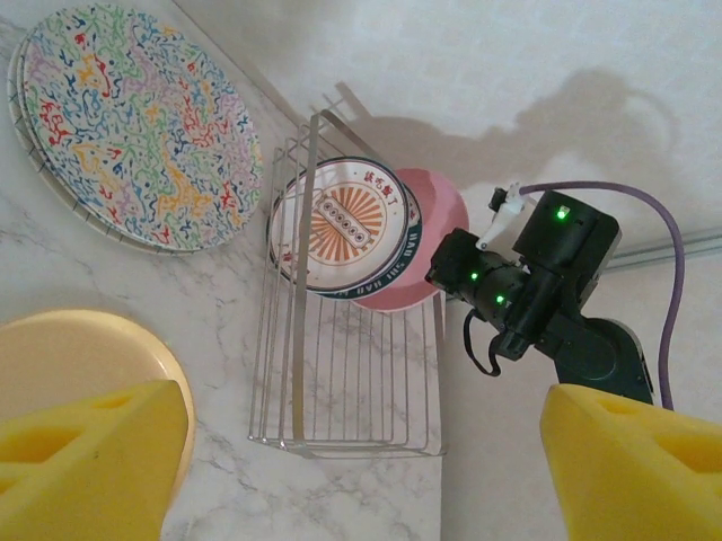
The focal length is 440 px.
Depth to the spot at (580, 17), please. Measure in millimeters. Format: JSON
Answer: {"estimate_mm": 481}
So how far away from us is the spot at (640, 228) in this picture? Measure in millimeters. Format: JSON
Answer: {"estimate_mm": 788}
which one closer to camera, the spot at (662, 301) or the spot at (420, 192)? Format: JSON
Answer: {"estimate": "spot at (420, 192)"}
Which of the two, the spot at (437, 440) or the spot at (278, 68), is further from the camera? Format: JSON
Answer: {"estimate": "spot at (437, 440)"}
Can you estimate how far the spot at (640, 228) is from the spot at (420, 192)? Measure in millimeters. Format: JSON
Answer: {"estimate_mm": 471}
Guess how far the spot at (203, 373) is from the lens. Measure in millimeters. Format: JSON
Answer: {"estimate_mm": 452}
